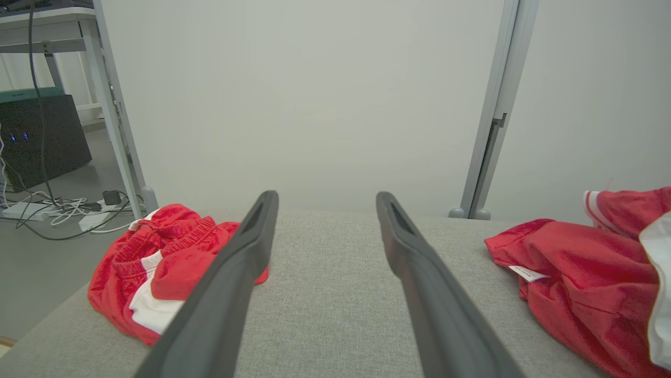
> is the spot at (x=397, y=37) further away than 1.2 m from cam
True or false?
False.
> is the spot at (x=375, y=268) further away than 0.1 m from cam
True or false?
True.
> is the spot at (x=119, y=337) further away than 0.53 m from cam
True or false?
False.
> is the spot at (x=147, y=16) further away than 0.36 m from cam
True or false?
True.
